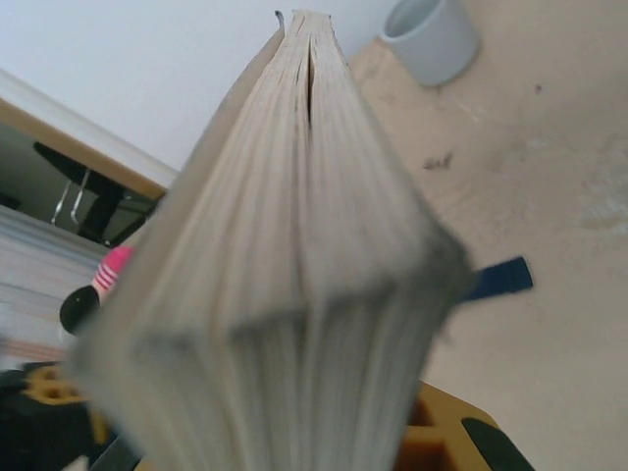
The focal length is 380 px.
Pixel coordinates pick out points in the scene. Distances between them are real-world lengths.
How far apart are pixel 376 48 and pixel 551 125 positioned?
295 mm

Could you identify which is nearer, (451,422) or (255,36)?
(451,422)

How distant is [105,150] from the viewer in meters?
0.756

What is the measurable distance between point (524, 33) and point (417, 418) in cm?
40.8

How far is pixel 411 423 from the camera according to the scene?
6.3cm

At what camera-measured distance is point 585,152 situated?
0.897ft

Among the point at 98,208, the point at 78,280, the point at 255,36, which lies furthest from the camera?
the point at 98,208

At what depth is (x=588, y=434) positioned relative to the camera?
210 mm

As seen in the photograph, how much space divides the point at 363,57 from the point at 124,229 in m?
3.095

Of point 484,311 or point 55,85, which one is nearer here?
point 484,311

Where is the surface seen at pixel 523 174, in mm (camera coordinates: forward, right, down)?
(299, 163, -47)

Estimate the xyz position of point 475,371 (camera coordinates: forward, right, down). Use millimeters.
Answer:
(262, 110, 94)

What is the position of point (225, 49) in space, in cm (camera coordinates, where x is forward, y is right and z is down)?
(56.6, -13.4, -27.5)

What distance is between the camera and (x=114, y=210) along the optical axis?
2.850 meters

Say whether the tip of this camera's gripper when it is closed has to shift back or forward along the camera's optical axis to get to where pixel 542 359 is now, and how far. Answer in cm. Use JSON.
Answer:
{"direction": "forward", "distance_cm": 14.5}

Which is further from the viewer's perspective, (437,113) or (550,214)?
(437,113)

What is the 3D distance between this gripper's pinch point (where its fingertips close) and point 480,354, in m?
0.210

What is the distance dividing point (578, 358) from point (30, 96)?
83.9 centimetres

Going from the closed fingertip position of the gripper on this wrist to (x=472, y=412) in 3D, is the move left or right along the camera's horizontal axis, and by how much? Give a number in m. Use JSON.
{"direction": "right", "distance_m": 0.026}

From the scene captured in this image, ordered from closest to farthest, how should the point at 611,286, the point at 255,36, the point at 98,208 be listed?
1. the point at 611,286
2. the point at 255,36
3. the point at 98,208

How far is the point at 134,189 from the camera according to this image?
0.855 m

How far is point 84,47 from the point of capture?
1.888 feet

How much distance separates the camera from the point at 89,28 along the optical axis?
0.549 m

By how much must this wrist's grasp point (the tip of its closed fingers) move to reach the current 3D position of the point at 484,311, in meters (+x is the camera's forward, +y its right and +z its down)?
(0.181, 0.120, 0.020)

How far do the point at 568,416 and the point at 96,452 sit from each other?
285 mm

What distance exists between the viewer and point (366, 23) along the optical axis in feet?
1.727

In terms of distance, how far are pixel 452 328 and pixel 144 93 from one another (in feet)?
2.025
